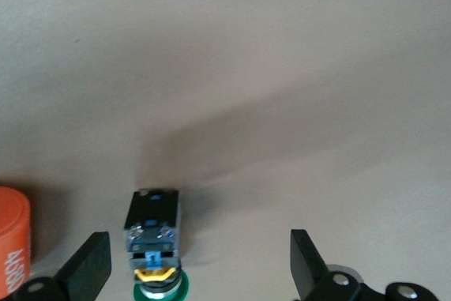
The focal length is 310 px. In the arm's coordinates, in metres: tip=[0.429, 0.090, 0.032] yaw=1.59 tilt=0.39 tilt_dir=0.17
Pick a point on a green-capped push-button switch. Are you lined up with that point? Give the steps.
Green-capped push-button switch: at (152, 225)
Where the gripper would land: (201, 187)
Error right in the image ≈ -0.028 m
Error up in the image ≈ 0.000 m
Image right, in the arm's axes = (cos(yaw), sin(yaw)) = (cos(1.59), sin(1.59)) = (-0.019, 1.000)
Image up, in the arm's axes = (-sin(yaw), cos(yaw)) = (-1.000, -0.019)
Move = error right × image right + error up × image up = -0.028 × (-0.019, 1.000) + 0.000 × (-1.000, -0.019) = (0.001, -0.028) m
Target = tip + move = (0.429, 0.090) + (0.001, -0.028) = (0.430, 0.062) m
Length of the move = √(0.001² + (-0.028)²) = 0.028 m
Lined up (within 0.02 m)? 0.028 ≥ 0.02, so no
